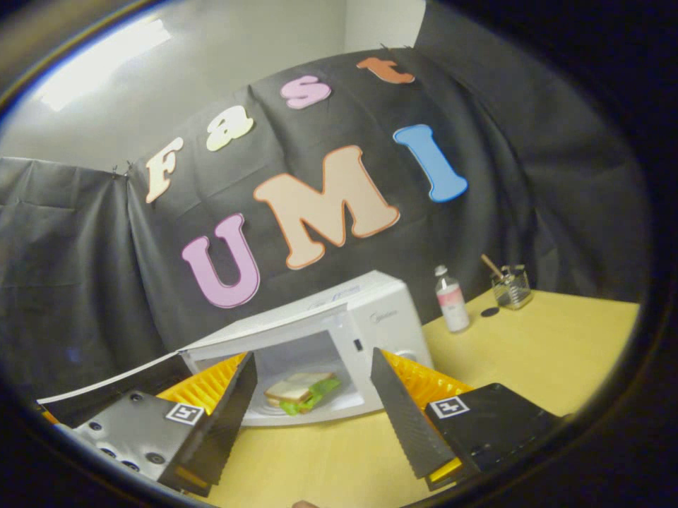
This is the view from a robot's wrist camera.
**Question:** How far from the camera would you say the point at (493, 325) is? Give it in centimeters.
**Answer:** 45.1 centimeters

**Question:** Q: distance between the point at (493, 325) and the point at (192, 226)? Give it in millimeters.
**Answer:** 987 millimeters

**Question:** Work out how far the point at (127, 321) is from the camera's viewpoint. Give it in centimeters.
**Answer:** 57.2 centimeters

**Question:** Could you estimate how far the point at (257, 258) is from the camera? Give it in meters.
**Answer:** 0.658 meters

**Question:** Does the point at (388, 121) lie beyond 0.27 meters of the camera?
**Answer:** yes

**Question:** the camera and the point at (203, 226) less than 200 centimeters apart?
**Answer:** yes

